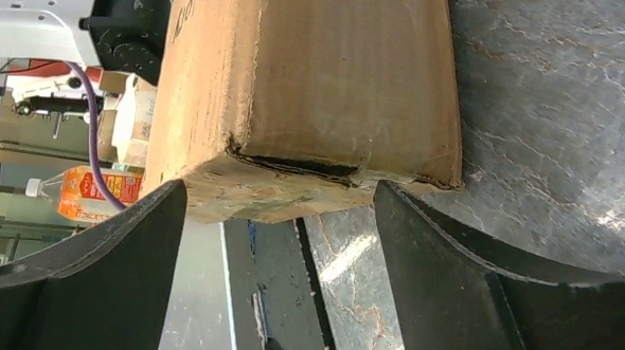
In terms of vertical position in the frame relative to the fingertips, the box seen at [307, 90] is further up.
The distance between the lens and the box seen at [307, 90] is 137 millimeters.
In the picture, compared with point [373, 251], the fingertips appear higher.
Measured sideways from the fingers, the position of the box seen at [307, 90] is 9 millimeters to the right.
